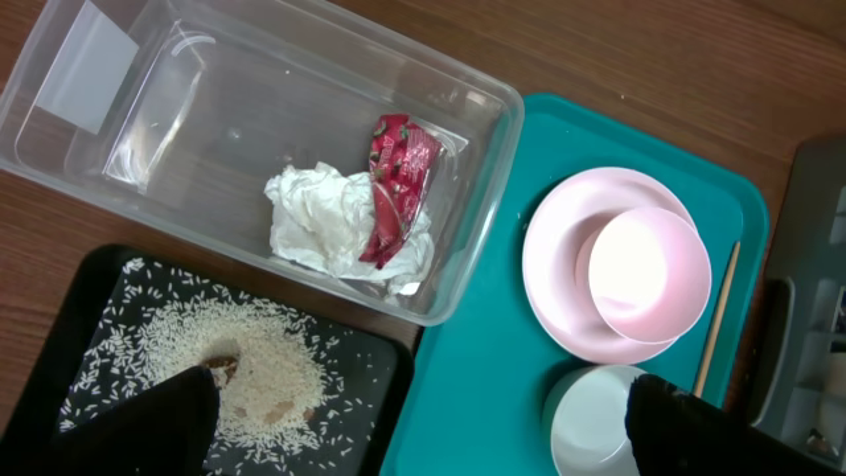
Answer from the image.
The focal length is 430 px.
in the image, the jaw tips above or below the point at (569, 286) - below
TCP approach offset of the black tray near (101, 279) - 0.231 meters
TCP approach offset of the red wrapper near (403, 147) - 0.286 meters
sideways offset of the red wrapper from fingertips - left by 0.017 meters
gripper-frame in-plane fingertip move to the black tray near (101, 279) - left by 0.268 meters / down by 0.114 meters
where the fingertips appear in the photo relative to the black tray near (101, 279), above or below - below
